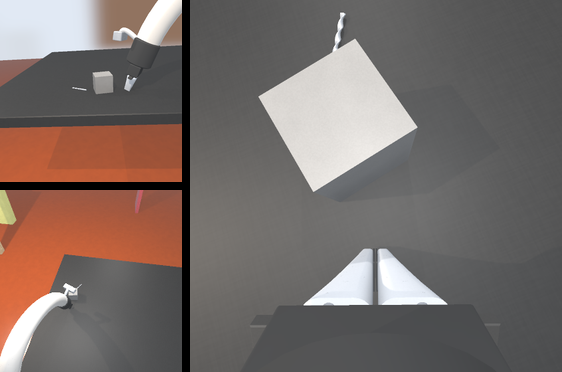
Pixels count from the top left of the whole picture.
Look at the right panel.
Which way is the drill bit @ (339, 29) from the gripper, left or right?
Easy: left.
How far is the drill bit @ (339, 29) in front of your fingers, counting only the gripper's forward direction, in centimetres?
I'd say 6 cm.
